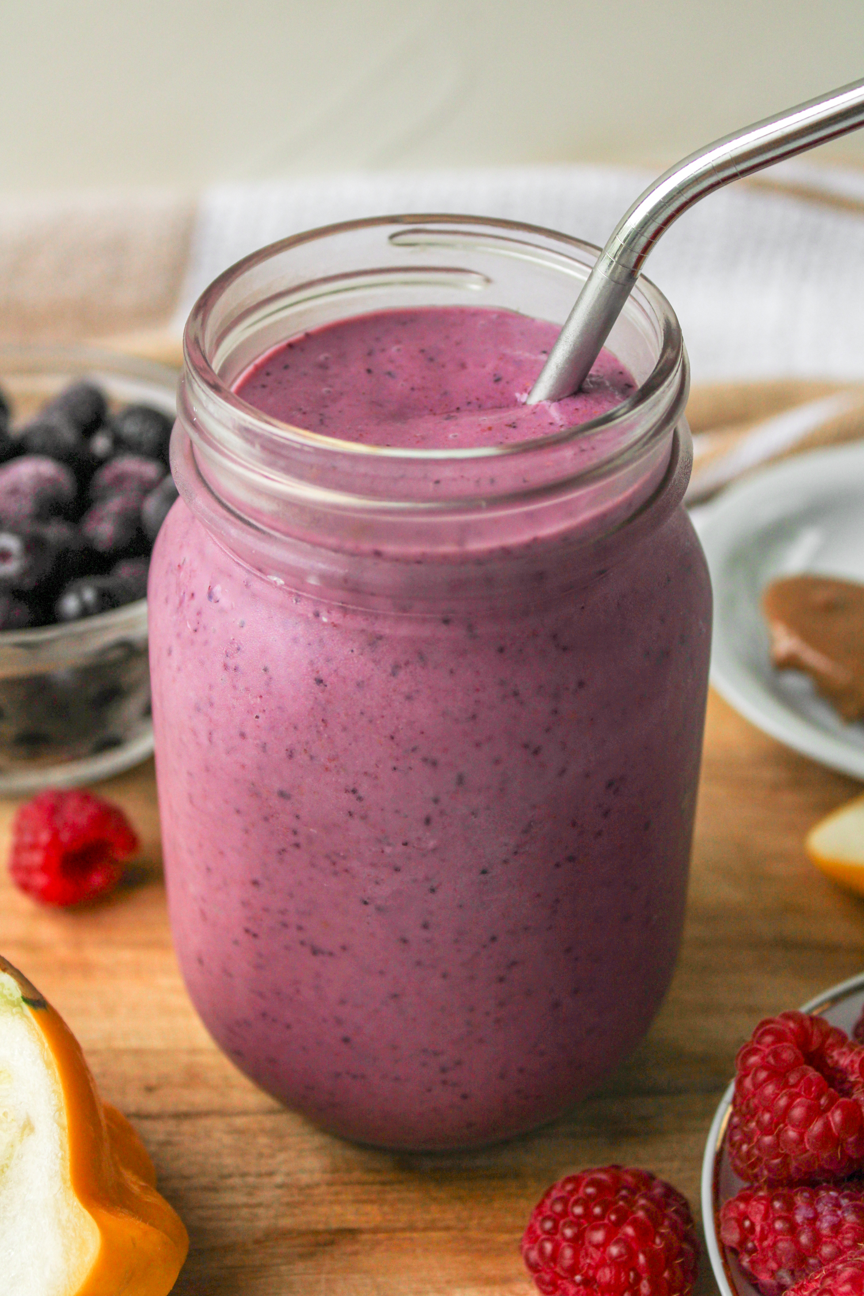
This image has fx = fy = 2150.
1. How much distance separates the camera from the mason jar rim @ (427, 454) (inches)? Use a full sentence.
The mason jar rim @ (427, 454) has a depth from the camera of 10.9 inches.
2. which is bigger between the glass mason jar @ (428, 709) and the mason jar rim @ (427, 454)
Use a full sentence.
Physically, out of the mason jar rim @ (427, 454) and the glass mason jar @ (428, 709), the larger is the glass mason jar.
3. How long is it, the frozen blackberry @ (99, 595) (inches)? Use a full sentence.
Taking its longest dimension, the frozen blackberry @ (99, 595) measures about 0.7 inches.
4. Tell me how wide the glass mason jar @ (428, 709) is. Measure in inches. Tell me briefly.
Width-wise, the glass mason jar @ (428, 709) comes in at 3.0 inches.
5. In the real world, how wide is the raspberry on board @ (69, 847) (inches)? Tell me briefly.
The raspberry on board @ (69, 847) is approximately 0.8 inches in width.
